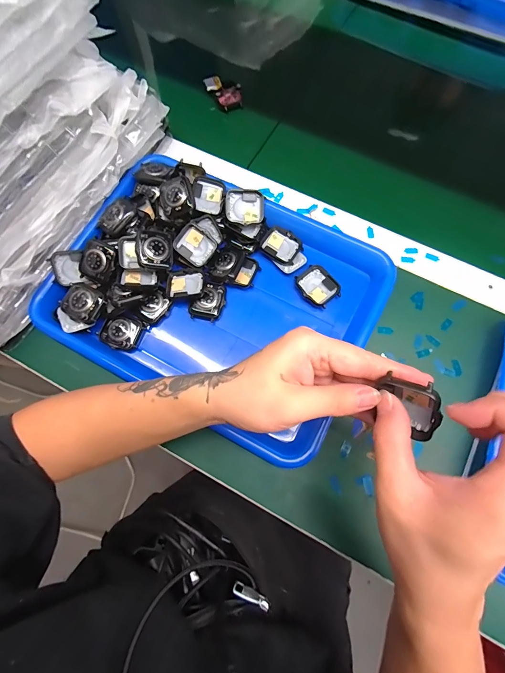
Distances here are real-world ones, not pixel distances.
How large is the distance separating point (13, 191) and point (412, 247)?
0.426 m

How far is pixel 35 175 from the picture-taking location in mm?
307

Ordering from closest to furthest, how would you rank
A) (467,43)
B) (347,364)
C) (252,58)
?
(347,364)
(467,43)
(252,58)

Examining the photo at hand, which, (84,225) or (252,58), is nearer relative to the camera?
(84,225)

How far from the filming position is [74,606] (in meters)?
0.251

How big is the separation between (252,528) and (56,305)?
0.351 m

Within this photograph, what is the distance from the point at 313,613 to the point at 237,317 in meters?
0.365

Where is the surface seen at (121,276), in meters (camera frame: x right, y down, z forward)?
(-0.141, -0.065, 0.337)

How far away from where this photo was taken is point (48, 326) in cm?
33.5

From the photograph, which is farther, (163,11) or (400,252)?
(163,11)

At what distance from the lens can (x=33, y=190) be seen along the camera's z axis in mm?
308

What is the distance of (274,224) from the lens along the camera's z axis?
36.6 centimetres

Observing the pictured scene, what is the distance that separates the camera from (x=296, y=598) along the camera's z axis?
37.2 centimetres

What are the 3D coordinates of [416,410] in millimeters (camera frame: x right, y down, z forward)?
(108, 48, 205)

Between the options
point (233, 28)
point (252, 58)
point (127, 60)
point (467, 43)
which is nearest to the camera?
point (467, 43)

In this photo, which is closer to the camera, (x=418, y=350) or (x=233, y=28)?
(x=418, y=350)

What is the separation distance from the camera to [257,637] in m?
0.300

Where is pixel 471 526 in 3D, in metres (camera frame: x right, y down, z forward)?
(0.107, 0.093, 0.153)

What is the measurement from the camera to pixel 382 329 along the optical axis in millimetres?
347

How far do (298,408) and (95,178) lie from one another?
0.323 m

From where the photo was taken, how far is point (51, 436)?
0.270 m

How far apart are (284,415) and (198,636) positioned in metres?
0.280

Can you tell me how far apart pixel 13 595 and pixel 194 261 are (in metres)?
0.320
